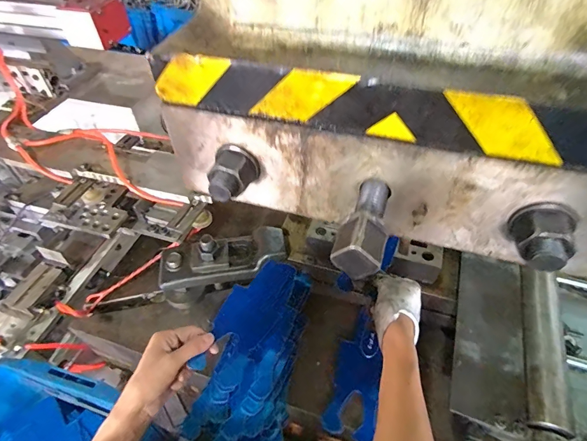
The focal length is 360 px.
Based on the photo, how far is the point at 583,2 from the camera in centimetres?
21.4

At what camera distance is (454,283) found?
1.745 feet

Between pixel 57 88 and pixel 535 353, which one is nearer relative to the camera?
pixel 535 353

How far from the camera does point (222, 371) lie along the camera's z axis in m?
0.458

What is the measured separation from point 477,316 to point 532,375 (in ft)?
0.283

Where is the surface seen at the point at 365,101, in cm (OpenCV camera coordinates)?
(5.2, -8.5, 25.8)

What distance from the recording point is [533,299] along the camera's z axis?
1.681 feet

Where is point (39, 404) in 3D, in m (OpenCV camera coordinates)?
(-0.452, 0.328, 0.644)

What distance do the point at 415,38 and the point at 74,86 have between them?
1.083 meters

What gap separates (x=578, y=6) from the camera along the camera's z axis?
0.711ft

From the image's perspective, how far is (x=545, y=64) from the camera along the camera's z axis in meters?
0.240

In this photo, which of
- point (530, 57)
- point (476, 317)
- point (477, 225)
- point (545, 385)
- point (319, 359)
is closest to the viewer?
point (530, 57)

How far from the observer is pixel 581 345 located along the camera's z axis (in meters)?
0.486

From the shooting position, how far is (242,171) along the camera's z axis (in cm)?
31.8

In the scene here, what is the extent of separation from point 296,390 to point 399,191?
364 mm

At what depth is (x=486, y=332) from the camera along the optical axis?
0.474 metres

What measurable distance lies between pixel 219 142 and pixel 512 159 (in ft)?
0.769

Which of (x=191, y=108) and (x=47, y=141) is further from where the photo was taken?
(x=47, y=141)

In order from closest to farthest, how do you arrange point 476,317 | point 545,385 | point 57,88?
1. point 545,385
2. point 476,317
3. point 57,88

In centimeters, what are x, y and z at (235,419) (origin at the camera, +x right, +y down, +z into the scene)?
(-6.9, 23.7, 43.2)

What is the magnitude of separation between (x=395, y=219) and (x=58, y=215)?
0.531 m

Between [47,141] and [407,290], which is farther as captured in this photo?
[47,141]

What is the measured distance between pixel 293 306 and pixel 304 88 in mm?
344
